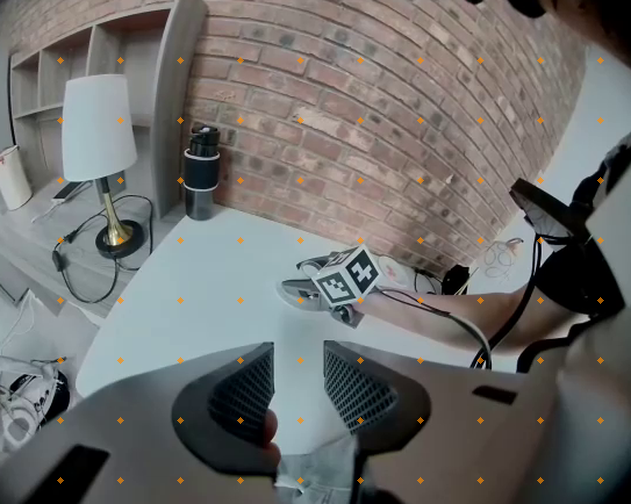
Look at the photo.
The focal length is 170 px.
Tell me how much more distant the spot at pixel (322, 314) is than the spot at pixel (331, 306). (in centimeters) 10.8 centimetres
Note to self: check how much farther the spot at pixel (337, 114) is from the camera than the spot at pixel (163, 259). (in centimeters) 8.7 centimetres
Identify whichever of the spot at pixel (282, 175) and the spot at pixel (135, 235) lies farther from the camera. The spot at pixel (282, 175)
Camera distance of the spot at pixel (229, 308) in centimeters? 31.8 centimetres
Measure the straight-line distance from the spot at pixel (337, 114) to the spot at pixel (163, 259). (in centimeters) 56.8 centimetres
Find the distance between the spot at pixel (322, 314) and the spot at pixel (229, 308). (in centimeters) 21.2 centimetres
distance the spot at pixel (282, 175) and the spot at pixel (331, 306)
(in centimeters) 40.9 centimetres
